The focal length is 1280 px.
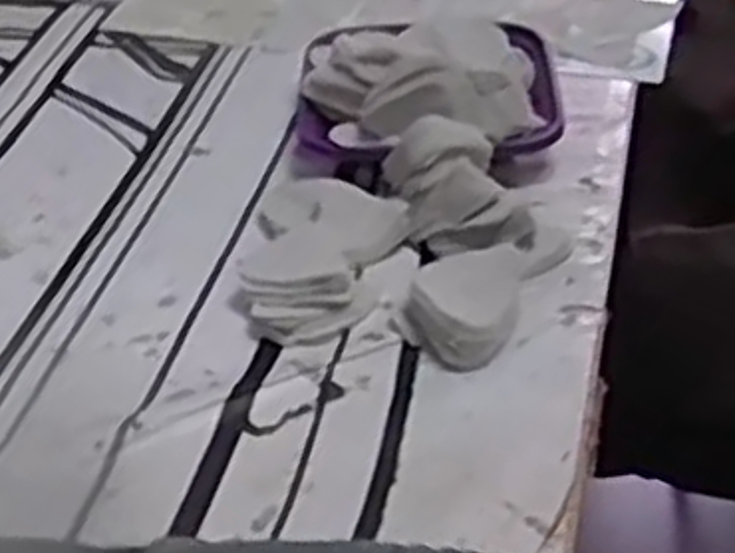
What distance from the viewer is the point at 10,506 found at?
0.64 meters

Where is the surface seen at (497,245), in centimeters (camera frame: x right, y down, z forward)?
(7.4, -1.8, 73.9)

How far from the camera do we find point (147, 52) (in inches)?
39.99

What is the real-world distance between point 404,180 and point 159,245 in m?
0.16

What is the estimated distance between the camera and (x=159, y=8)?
106.5cm

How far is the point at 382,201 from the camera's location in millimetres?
802

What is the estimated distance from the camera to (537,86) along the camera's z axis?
0.87 m

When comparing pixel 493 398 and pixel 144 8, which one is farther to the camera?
pixel 144 8

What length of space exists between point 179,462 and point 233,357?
0.09 m

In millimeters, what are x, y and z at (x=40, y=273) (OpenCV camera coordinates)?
(-210, -2, 809)

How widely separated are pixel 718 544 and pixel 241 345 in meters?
0.53

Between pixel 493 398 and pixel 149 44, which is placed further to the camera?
pixel 149 44

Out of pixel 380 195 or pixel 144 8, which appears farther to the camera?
pixel 144 8

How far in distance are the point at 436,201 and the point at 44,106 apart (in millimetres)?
352

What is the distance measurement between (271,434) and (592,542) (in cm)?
47.4

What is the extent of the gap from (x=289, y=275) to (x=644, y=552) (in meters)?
0.49

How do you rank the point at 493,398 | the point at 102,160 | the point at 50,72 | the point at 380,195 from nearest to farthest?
the point at 493,398 < the point at 380,195 < the point at 102,160 < the point at 50,72

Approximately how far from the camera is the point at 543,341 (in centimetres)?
73.1

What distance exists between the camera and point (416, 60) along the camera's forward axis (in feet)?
2.70

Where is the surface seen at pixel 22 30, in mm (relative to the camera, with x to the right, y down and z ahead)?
(-287, -204, 1051)

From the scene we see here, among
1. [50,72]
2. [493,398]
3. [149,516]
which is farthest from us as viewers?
[50,72]

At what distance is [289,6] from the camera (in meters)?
1.03

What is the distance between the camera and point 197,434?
68.6 centimetres
